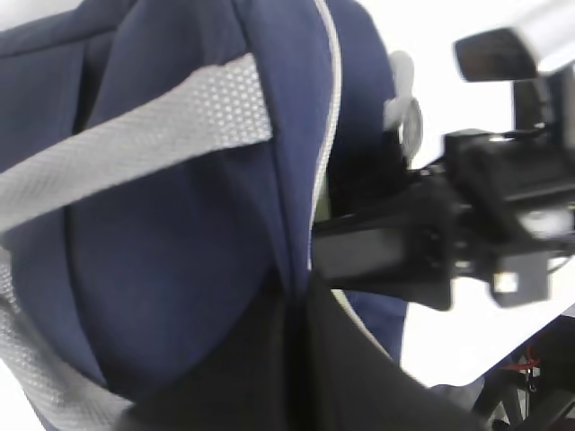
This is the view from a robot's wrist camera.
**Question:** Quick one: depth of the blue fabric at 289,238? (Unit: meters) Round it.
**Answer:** 0.10 m

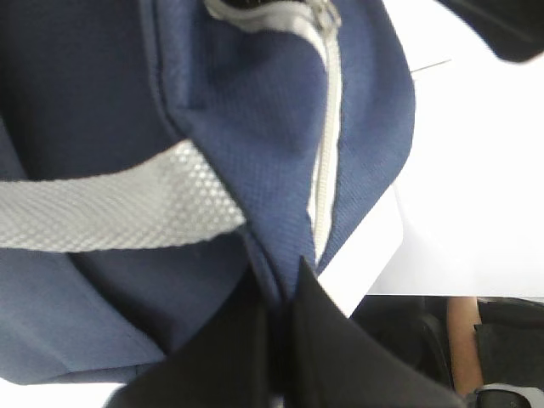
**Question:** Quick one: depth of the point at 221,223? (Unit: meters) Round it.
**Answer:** 0.09 m

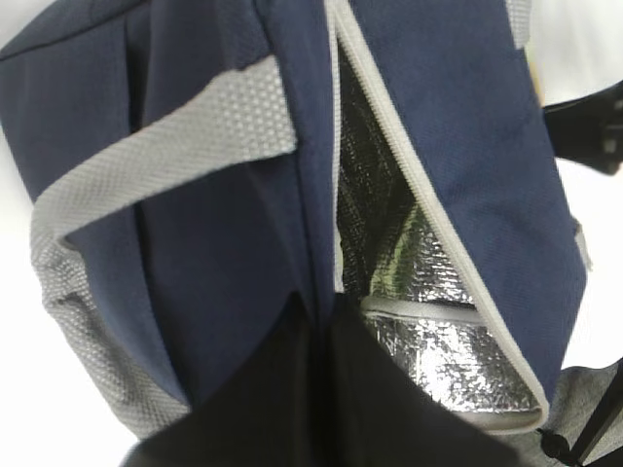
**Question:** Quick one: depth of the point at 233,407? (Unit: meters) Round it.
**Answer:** 0.07 m

